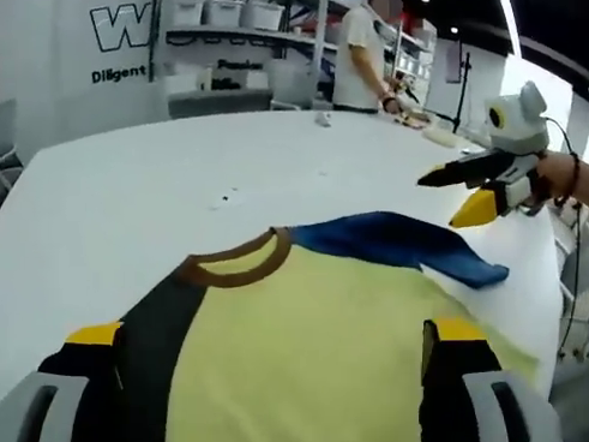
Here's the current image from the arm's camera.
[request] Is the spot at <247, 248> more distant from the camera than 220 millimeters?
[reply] Yes
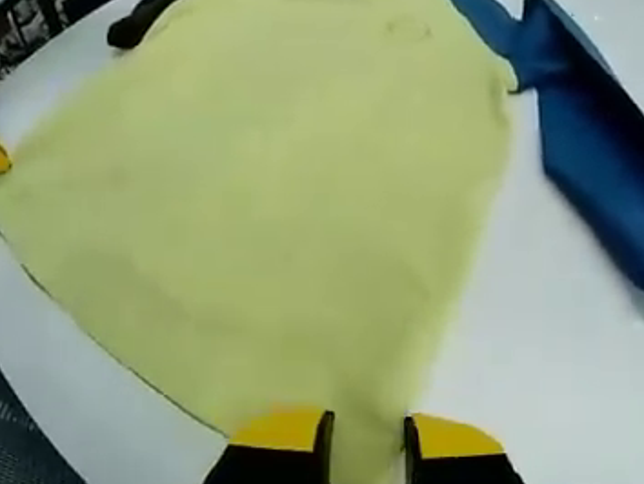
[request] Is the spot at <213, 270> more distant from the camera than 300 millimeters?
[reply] No
